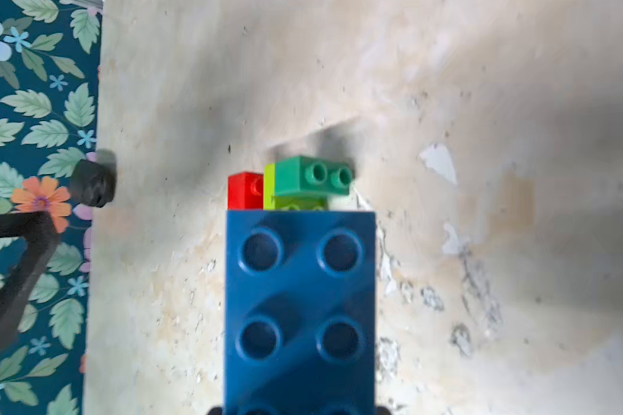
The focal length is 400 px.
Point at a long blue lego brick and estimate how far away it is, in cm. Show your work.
Position in the image: (299, 406)
Edge pixels: (224, 375), (374, 376)
Size in pixels = √((374 − 224)² + (376 − 375)²) = 150 px
Real size ≈ 3.0 cm
Distance = focal length × real size / size in pixels = 400 × 3.0 / 150 = 8.0 cm
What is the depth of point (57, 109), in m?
0.730
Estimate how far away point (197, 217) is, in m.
0.333
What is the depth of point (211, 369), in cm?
29.3
